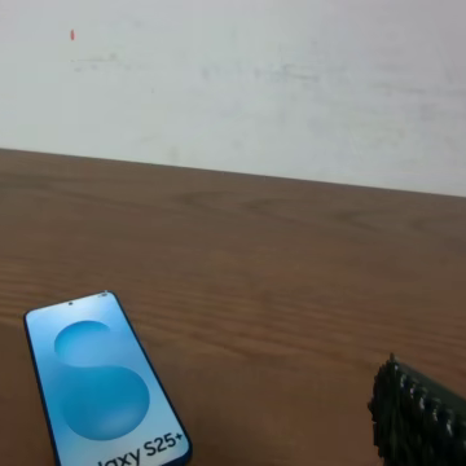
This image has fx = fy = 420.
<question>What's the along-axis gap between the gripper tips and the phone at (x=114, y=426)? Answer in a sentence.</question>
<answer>The fingertips would draw even with the phone at (x=114, y=426) after a forward move of 10.4 centimetres.</answer>
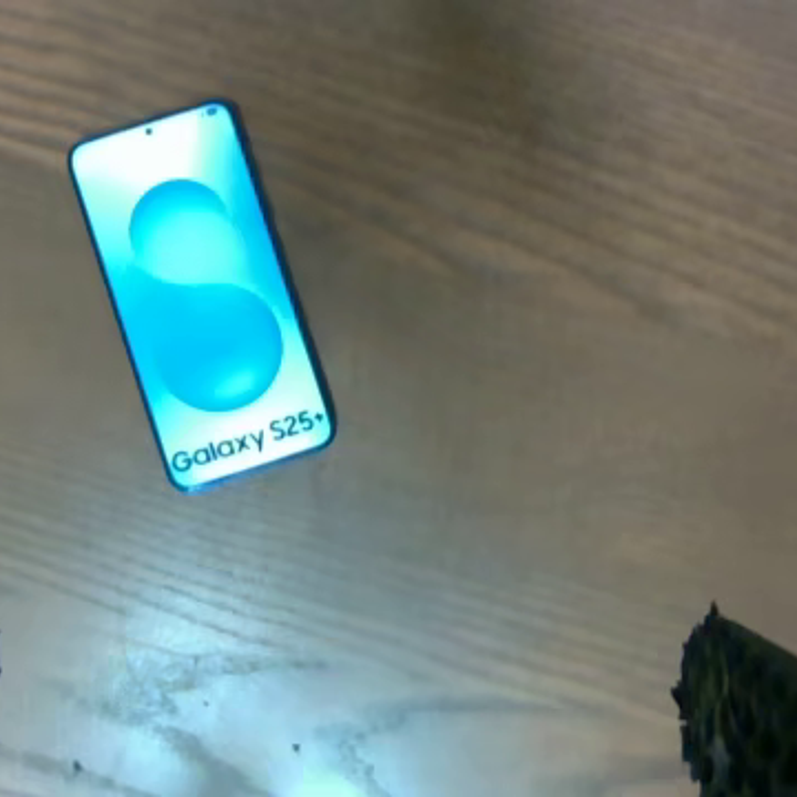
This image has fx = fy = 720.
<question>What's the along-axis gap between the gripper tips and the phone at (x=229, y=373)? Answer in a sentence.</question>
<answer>The fingertips would draw even with the phone at (x=229, y=373) after a forward move of 20.9 centimetres.</answer>
